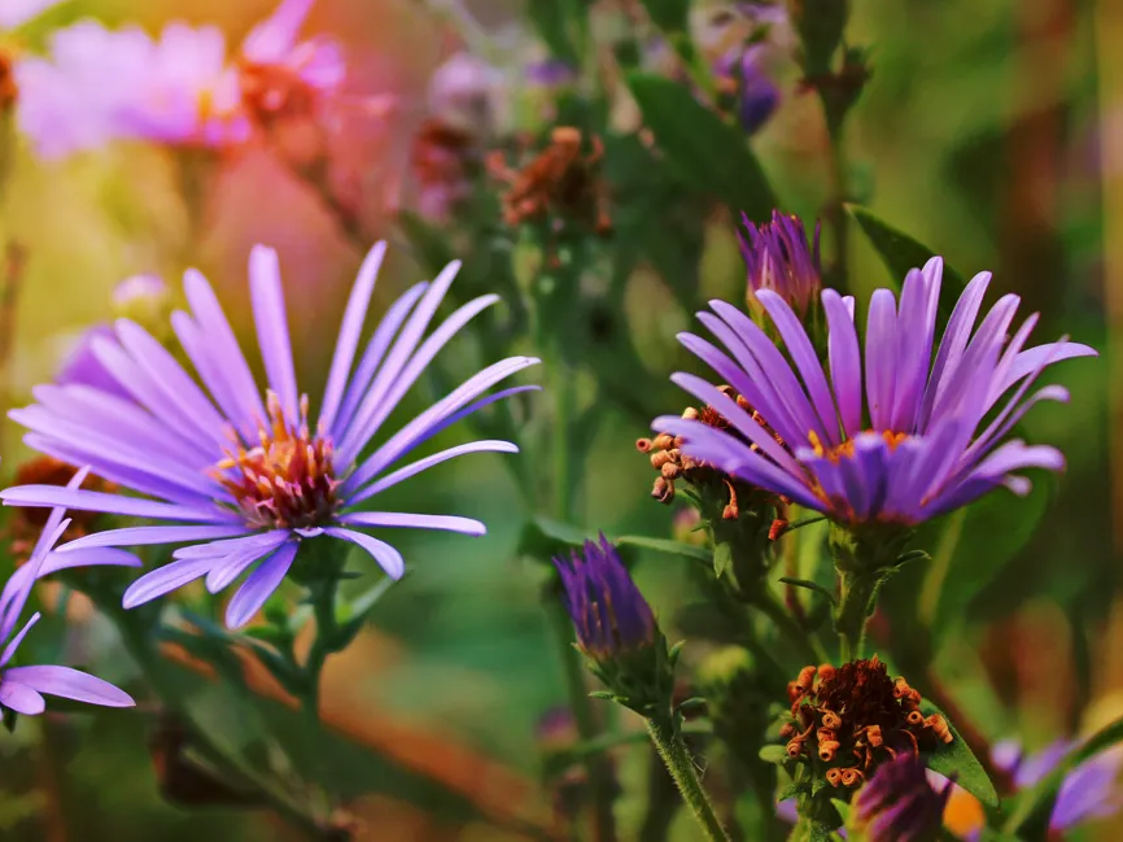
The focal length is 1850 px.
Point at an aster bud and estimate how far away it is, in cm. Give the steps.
Pixel: (616, 628)
Edges: (580, 550), (658, 712)
Size in the image = sqrt((658 - 580)**2 + (712 - 550)**2) = 180 px
Actual size ~ 1.2 cm
Distance = focal length * actual size / size in the image = 1850 * 1.2 / 180 = 12.3 cm
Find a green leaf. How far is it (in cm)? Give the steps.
Pixel: (703, 145)
Edges: (630, 73), (770, 216)
Size in the image = sqrt((770 - 630)**2 + (216 - 73)**2) = 200 px
Actual size ~ 1.6 cm
Distance = focal length * actual size / size in the image = 1850 * 1.6 / 200 = 14.8 cm
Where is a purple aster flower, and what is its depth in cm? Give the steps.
Pixel: (257, 436)
Edges: (3, 498), (532, 363)
Size in the image = sqrt((532 - 3)**2 + (498 - 363)**2) = 546 px
Actual size ~ 4.2 cm
Distance = focal length * actual size / size in the image = 1850 * 4.2 / 546 = 14.2 cm
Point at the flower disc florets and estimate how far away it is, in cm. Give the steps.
Pixel: (855, 723)
Edges: (780, 732), (940, 716)
Size in the image = sqrt((940 - 780)**2 + (732 - 716)**2) = 161 px
Actual size ~ 1.1 cm
Distance = focal length * actual size / size in the image = 1850 * 1.1 / 161 = 12.6 cm
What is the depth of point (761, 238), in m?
0.127
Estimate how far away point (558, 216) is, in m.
0.154
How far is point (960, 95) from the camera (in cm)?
26.0
